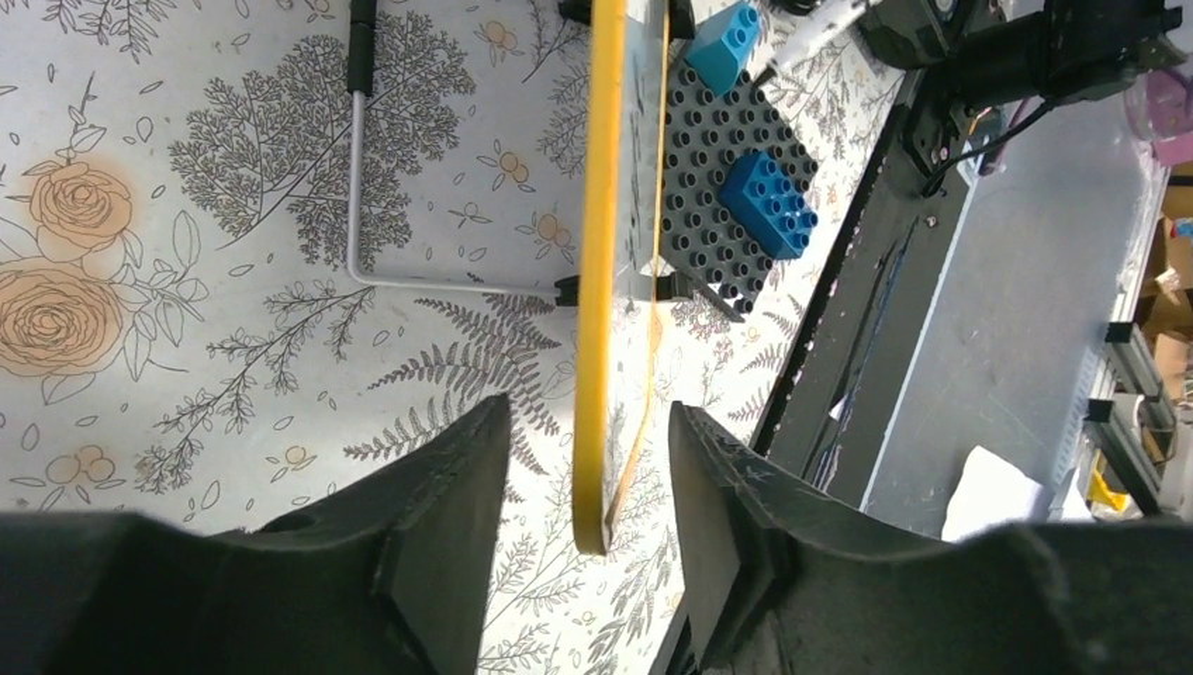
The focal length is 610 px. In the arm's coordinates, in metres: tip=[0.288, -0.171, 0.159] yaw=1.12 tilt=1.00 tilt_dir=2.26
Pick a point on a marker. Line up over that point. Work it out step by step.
Marker: pixel (813, 31)
Spot straight below the gripper: (414, 385)
Gap right in the picture ≈ 0.259 m
Gap up in the picture ≈ 0.229 m
Picture right, in the arm's axes = (cos(yaw), sin(yaw)) = (cos(1.12), sin(1.12)) = (0.436, 0.900)
Picture up, in the arm's axes = (-sin(yaw), cos(yaw)) = (-0.900, 0.436)
Move = gap right * picture right + gap up * picture up = 0.259 * (0.436, 0.900) + 0.229 * (-0.900, 0.436) = (-0.093, 0.333) m
Goal = tip + move = (0.288, -0.171) + (-0.093, 0.333) = (0.195, 0.162) m
Length of the move = sqrt((-0.093)^2 + 0.333^2) = 0.346 m
Lined up before moving (within 0.02 m)? 0.346 >= 0.02, so no
